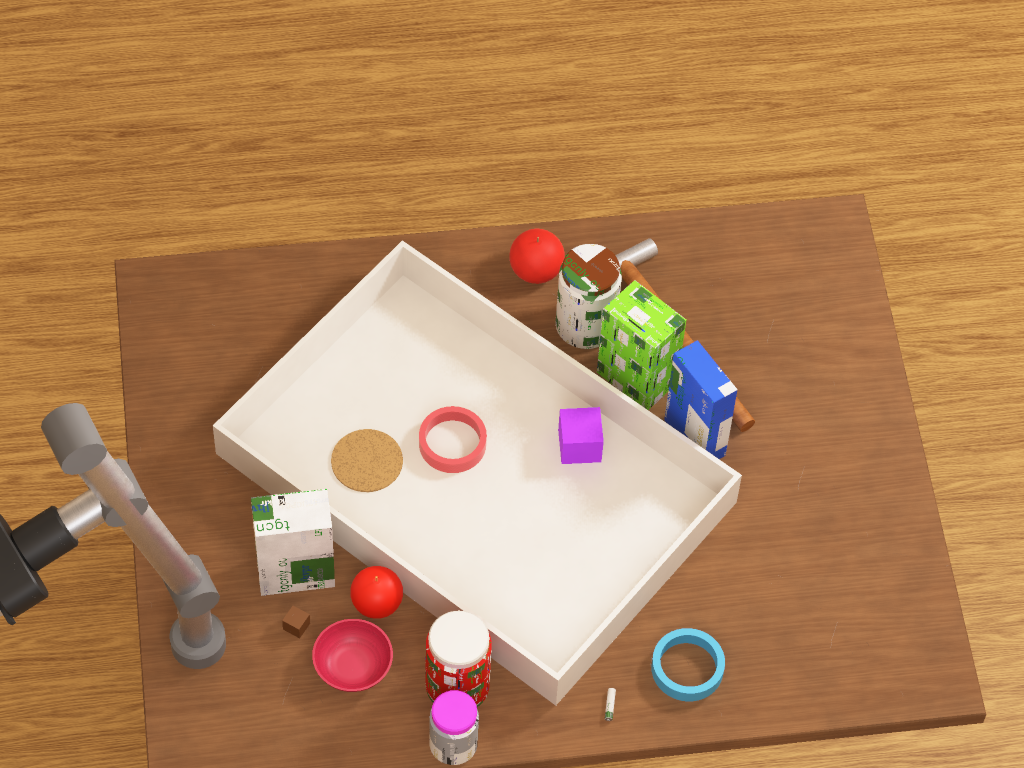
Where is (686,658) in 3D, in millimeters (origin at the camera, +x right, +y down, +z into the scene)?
(232, 365, 3810)

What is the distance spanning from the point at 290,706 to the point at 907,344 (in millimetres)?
1615

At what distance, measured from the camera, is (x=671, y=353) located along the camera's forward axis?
12.919 ft

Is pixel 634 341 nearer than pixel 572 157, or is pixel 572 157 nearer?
pixel 634 341

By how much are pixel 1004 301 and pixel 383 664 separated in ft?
5.509

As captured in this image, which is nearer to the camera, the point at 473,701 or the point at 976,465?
the point at 473,701

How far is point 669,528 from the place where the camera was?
391.1 cm

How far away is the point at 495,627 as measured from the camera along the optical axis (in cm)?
382.3

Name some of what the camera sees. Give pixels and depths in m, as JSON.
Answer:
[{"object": "cube", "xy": [296, 621], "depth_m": 3.793}]

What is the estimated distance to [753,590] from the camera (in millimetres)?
3867

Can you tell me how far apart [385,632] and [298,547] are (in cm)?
17.8

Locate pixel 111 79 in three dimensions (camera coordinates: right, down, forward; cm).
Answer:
(-72.7, -55.3, 520.1)

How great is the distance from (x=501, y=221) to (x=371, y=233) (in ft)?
0.757

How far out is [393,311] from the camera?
4.085m

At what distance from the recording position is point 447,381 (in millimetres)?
4025

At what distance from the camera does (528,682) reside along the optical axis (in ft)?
12.386

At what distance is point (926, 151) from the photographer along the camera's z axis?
16.956ft

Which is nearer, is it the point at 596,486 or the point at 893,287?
the point at 596,486
